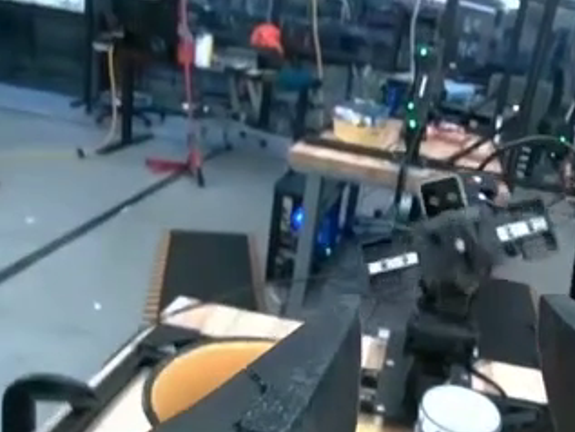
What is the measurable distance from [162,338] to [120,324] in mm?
1824

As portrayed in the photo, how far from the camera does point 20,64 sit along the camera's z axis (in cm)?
523.5

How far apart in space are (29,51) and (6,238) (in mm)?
2577

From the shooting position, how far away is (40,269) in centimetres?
291.8

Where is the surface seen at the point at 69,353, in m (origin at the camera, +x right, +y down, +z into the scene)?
(-0.776, 0.502, 2.319)

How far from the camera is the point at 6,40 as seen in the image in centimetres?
519.4

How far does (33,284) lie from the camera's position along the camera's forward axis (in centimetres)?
278.2

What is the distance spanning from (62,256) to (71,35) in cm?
269.7

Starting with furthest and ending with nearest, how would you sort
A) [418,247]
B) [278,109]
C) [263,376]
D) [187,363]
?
[278,109] > [418,247] > [187,363] > [263,376]

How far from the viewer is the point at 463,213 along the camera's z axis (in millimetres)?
544

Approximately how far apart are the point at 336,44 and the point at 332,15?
22.2 cm

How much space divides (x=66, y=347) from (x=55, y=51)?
3.51 meters

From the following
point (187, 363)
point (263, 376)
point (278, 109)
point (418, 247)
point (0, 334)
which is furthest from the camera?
point (278, 109)

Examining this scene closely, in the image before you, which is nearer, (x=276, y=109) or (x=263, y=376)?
(x=263, y=376)

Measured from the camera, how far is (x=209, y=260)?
3135mm

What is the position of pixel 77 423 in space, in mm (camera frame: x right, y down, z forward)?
(-211, 214, 649)

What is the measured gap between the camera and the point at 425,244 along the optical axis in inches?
21.86

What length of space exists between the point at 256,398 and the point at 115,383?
0.68 meters

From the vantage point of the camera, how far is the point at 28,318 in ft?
8.24

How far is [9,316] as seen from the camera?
2516 millimetres

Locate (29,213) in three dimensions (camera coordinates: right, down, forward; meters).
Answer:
(-1.368, -0.014, 3.496)

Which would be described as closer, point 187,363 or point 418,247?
point 187,363
